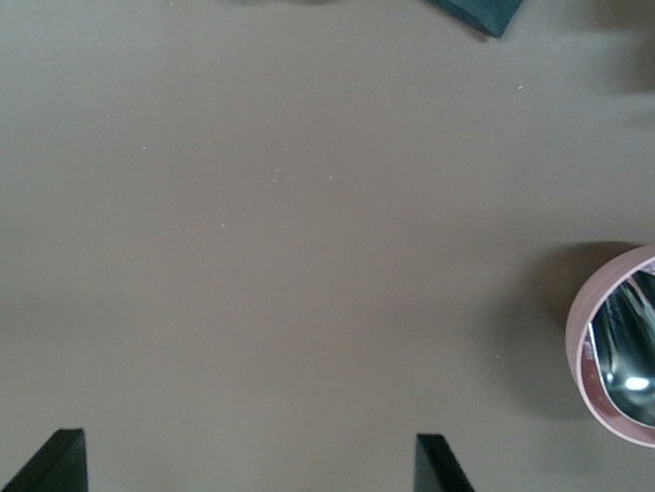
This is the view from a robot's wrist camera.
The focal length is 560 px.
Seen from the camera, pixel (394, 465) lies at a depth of 25.0 inches.
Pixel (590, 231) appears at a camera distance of 22.4 inches.
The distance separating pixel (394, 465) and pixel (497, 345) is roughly 7.1 inches.
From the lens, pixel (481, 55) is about 20.6 inches away.
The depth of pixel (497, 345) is 23.6 inches.
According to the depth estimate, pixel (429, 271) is 22.7 inches from the camera.
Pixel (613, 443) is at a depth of 25.0 inches.
